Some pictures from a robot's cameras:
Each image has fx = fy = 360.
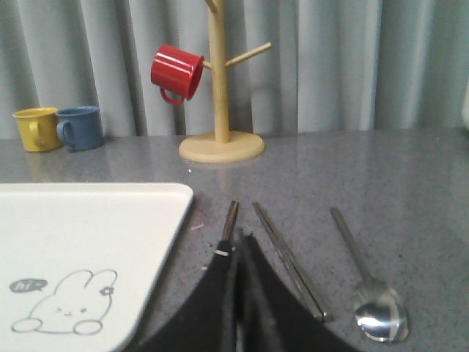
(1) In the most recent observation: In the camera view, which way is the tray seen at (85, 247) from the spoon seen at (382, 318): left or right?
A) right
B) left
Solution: B)
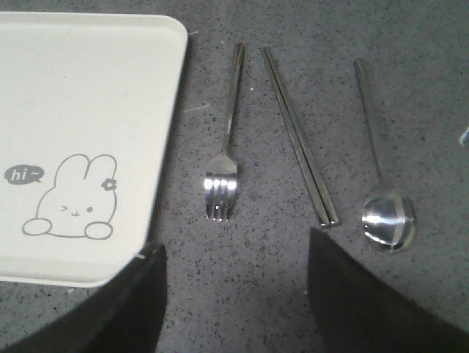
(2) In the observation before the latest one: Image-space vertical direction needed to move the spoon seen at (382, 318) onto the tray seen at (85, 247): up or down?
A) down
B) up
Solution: B)
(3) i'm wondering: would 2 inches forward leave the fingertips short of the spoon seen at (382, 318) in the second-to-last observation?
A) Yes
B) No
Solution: A)
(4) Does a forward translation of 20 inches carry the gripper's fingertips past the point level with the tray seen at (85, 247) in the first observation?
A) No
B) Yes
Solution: B)
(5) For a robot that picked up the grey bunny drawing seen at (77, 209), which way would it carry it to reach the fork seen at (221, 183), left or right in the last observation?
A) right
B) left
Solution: A)
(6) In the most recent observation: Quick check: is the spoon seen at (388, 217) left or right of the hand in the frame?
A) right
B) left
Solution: A)
